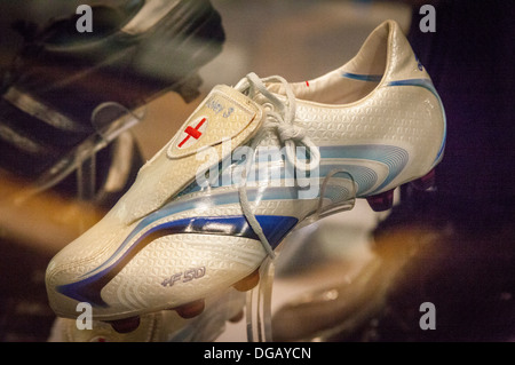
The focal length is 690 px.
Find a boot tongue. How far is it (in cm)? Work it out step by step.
Position in the image: (191, 151)
Edges: (119, 217), (250, 98)
Span in the image = sqrt((250 - 119)^2 + (217 - 98)^2) = 177 px
Real span ≈ 11.0 cm
Depth = focal length * real span / span in the image = 690 * 11.0 / 177 = 42.9 cm
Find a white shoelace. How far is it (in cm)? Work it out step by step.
Position in the image: (284, 133)
Edges: (268, 254), (277, 76)
Span in the image = sqrt((277 - 268)^2 + (254 - 76)^2) = 178 px
Real span ≈ 11.3 cm
Depth = focal length * real span / span in the image = 690 * 11.3 / 178 = 43.8 cm
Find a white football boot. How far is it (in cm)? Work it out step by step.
Position in the image: (256, 182)
Edges: (50, 302), (428, 76)
Span in the image = sqrt((428 - 50)^2 + (302 - 76)^2) = 440 px
Real span ≈ 27.7 cm
Depth = focal length * real span / span in the image = 690 * 27.7 / 440 = 43.4 cm
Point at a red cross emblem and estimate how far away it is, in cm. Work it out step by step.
Position in the image: (192, 133)
Edges: (177, 147), (206, 119)
Span in the image = sqrt((206 - 177)^2 + (147 - 119)^2) = 40 px
Real span ≈ 2.5 cm
Depth = focal length * real span / span in the image = 690 * 2.5 / 40 = 43.1 cm
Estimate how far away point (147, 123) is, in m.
0.472
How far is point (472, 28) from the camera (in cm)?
46.4
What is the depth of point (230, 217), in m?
0.423
